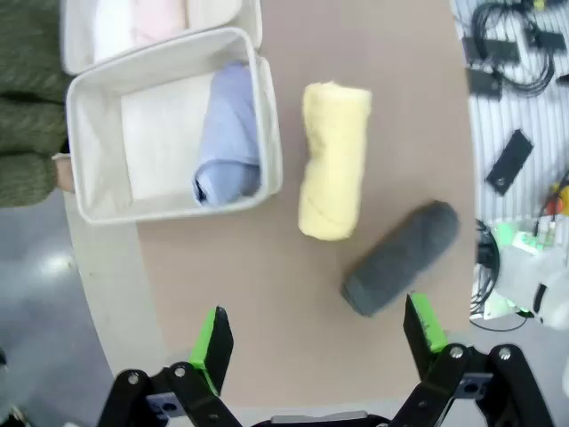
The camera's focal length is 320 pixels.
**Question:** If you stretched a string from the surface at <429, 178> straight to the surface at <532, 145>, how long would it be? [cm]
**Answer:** It's about 34.1 cm.

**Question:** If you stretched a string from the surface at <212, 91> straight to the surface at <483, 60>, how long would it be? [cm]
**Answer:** It's about 55.8 cm.

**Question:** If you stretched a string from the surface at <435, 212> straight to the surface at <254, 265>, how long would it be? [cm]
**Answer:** It's about 29.9 cm.

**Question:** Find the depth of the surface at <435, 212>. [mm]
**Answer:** Roughly 430 mm.

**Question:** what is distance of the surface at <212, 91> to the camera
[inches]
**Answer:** Roughly 16.6 in.

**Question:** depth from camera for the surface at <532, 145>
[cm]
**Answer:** 54.9 cm from the camera.

